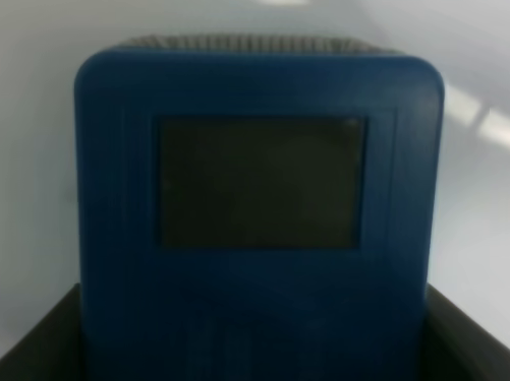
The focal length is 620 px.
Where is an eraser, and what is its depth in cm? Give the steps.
Pixel: (255, 227)
Endpoints: (80, 237), (430, 237)
Apparent size = 430 - 80 = 350 px
Physical size ≈ 5.8 cm
Depth = focal length * physical size / apparent size = 620 * 5.8 / 350 = 10.3 cm
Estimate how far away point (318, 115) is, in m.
0.10
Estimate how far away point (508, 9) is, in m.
0.14
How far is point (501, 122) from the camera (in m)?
0.15
